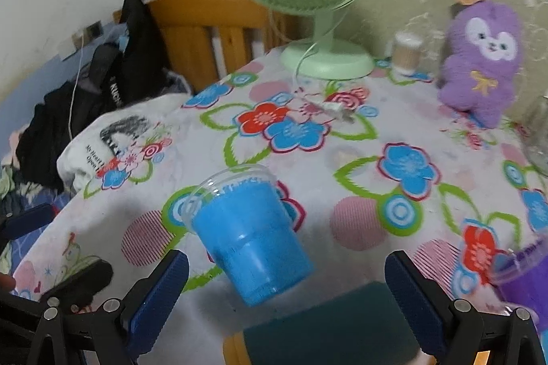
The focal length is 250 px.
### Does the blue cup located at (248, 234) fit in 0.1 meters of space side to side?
Yes

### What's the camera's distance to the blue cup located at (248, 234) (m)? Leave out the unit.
0.14

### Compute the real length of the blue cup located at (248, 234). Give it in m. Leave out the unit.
0.09

